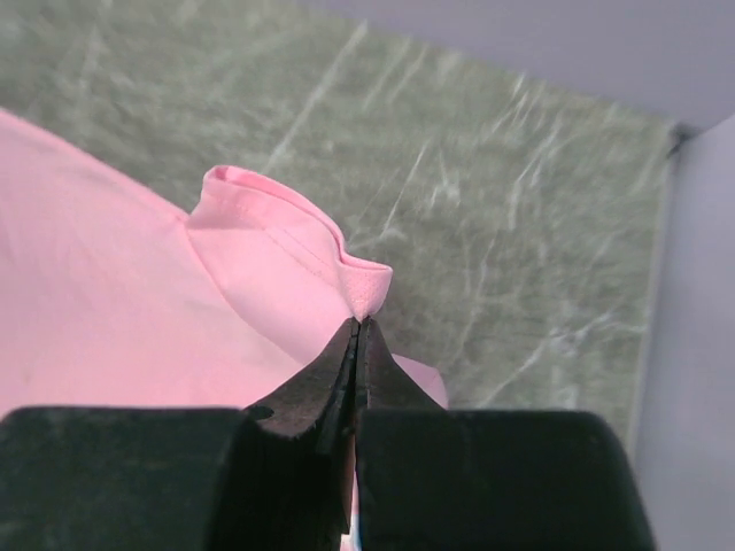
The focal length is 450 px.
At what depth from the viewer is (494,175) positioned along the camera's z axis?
423mm

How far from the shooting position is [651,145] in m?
0.447

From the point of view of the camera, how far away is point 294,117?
0.412 metres

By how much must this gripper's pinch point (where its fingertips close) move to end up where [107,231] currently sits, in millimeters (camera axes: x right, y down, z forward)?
(-186, -48, 169)

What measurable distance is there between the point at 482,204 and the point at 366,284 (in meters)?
0.293

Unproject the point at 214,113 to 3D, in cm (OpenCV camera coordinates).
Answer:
(-14.6, -14.4, 40.5)

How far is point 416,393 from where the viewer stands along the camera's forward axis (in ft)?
0.284

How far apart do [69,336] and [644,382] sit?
468 mm

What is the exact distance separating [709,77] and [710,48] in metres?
0.035

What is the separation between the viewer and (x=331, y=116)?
16.37 inches

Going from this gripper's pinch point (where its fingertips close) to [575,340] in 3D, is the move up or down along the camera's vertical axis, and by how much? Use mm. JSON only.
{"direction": "down", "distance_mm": 42}

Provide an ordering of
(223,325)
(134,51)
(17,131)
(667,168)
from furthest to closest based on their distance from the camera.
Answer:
(667,168) → (134,51) → (17,131) → (223,325)

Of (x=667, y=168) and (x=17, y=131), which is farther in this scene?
(x=667, y=168)

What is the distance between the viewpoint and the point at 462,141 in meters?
0.426

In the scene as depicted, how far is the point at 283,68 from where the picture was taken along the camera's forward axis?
1.375 feet

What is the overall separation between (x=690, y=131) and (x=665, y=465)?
0.331 m

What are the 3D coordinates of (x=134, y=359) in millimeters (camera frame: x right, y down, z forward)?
(-166, 60, 308)

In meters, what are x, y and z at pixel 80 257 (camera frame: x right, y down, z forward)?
(-0.207, -0.011, 0.314)

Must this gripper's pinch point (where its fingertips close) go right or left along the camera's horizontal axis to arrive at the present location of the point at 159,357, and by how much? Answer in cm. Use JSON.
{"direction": "left", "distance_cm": 14.4}

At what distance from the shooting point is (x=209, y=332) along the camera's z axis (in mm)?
307

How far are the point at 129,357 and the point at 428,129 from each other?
1.031 feet

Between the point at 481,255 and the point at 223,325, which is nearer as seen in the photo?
the point at 223,325

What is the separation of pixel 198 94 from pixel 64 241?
0.176 meters

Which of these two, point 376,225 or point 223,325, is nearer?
point 223,325

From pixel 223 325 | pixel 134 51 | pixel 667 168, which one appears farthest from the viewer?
pixel 667 168

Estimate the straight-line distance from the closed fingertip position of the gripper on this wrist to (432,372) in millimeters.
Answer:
251

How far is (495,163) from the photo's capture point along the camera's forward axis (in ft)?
1.395
